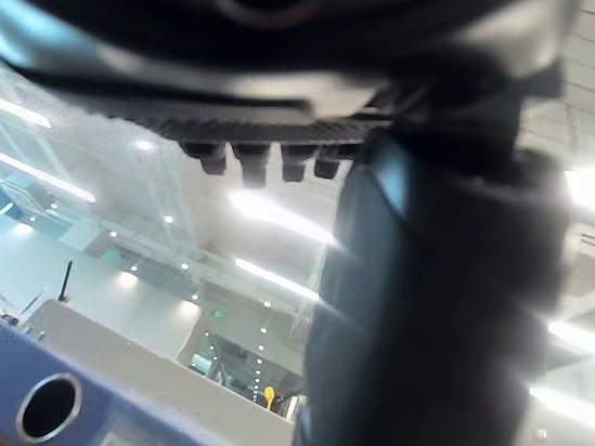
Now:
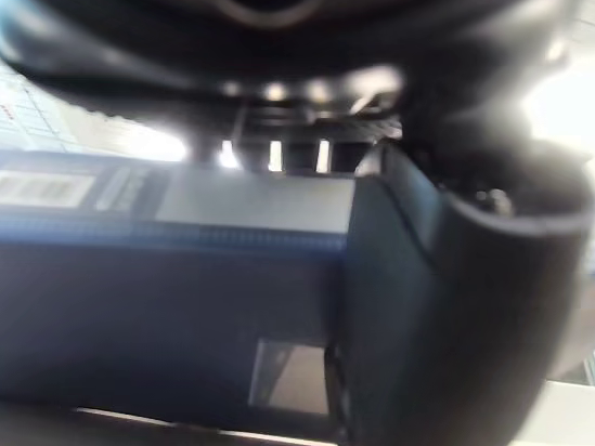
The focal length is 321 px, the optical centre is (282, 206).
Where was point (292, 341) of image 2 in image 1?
out of view
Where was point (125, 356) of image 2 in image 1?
out of view
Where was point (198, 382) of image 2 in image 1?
out of view
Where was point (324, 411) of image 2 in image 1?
out of view
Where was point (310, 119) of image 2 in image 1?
on the gripper
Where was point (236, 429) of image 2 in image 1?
out of view
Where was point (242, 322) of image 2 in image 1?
out of view
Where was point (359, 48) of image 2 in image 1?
on the gripper
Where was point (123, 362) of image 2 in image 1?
out of view
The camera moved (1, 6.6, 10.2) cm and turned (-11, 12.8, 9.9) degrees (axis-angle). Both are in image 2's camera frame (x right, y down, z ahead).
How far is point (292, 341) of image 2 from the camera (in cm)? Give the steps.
Match in image 1: out of view, so can't triangulate
Depth by eye ≈ 9.3 cm
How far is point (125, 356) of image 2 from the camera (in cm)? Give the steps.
Match in image 1: out of view, so can't triangulate
Depth by eye ≈ 10.4 cm
